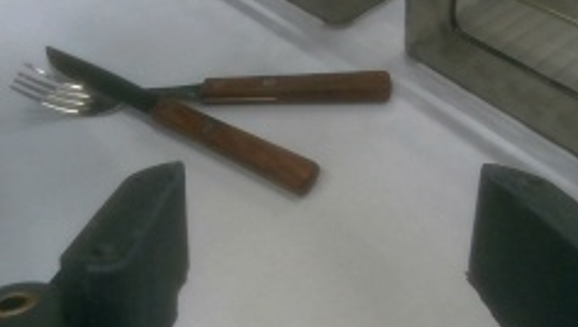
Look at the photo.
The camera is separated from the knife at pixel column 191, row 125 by 259 millimetres.
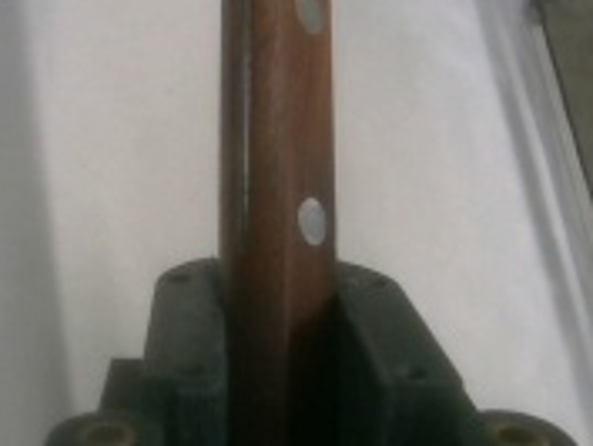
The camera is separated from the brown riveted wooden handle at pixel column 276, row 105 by 84 millimetres.
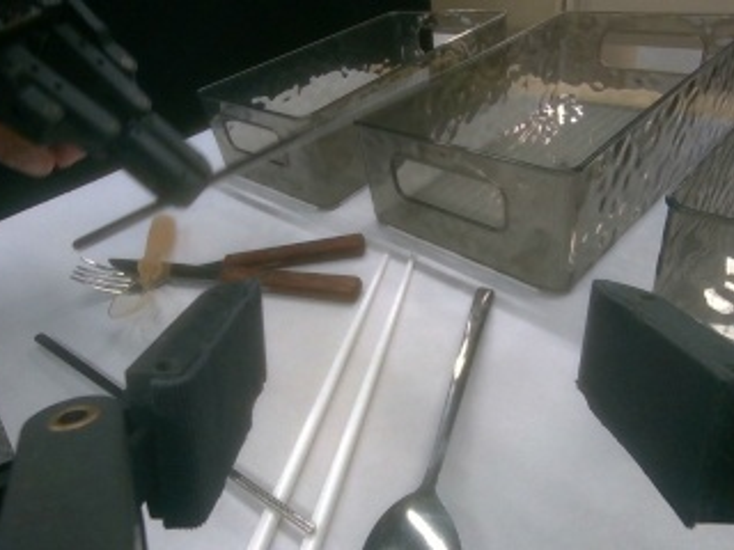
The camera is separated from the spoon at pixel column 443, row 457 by 199 millimetres.
